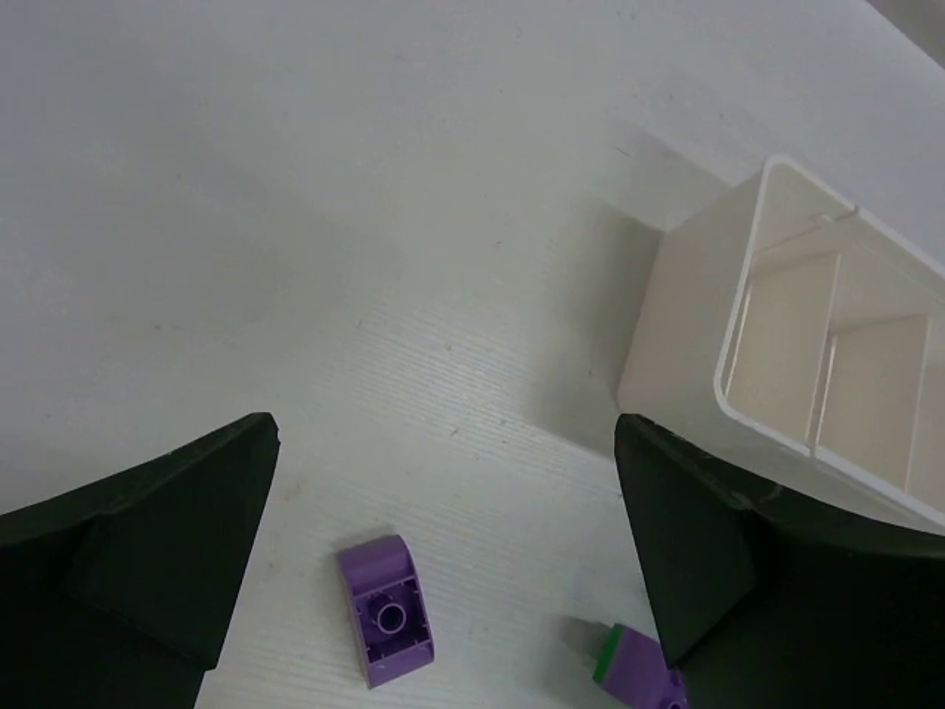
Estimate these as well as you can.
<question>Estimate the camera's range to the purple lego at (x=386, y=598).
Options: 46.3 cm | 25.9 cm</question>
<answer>25.9 cm</answer>
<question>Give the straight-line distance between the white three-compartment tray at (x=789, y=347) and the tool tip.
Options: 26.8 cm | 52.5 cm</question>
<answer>26.8 cm</answer>
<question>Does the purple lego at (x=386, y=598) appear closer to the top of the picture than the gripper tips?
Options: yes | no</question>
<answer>no</answer>
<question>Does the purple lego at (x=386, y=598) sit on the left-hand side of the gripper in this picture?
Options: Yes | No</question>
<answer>Yes</answer>
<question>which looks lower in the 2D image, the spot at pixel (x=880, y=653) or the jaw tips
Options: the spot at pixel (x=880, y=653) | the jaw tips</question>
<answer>the spot at pixel (x=880, y=653)</answer>
